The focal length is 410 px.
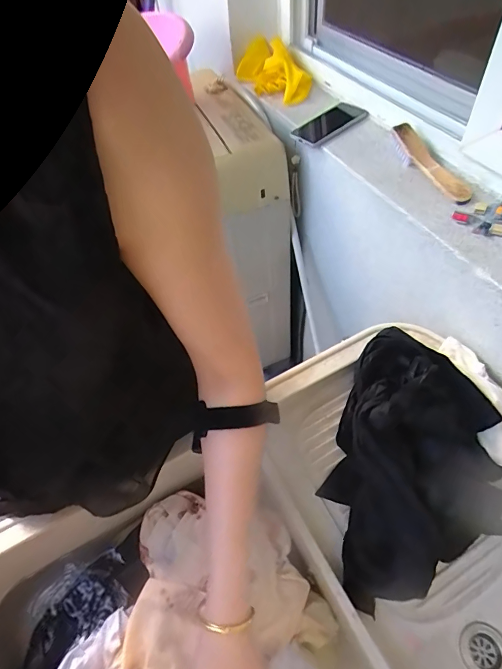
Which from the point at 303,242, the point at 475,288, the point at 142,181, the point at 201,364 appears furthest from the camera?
the point at 303,242

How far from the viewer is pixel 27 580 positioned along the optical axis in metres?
0.601

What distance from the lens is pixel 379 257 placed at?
2.576 ft

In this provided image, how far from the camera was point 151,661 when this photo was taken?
51.4cm

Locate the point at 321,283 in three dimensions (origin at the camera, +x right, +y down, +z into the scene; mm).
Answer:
(181, -131, 1039)

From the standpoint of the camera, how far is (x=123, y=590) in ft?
1.905

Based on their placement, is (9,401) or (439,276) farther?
(439,276)

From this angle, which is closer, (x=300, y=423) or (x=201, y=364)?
(x=201, y=364)

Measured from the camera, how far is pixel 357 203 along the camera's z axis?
0.781m

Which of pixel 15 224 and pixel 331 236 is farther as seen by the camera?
pixel 331 236

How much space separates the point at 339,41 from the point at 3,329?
101.6 cm

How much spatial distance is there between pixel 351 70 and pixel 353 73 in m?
0.013

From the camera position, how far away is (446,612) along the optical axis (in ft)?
1.810

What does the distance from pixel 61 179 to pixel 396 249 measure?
65.5cm

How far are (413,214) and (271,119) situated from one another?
45.0 cm

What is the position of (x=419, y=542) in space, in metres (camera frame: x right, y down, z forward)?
(0.214, 0.265, 0.517)

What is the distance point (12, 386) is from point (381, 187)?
0.661 metres

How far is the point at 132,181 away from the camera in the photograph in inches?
7.87

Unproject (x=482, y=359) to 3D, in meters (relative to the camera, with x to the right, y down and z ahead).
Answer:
(0.368, 0.040, 0.644)

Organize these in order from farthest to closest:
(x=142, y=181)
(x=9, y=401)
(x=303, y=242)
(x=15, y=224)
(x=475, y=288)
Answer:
(x=303, y=242), (x=475, y=288), (x=9, y=401), (x=142, y=181), (x=15, y=224)

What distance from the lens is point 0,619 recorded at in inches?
22.42

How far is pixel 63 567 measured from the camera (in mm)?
612

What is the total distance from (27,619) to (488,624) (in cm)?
63.4
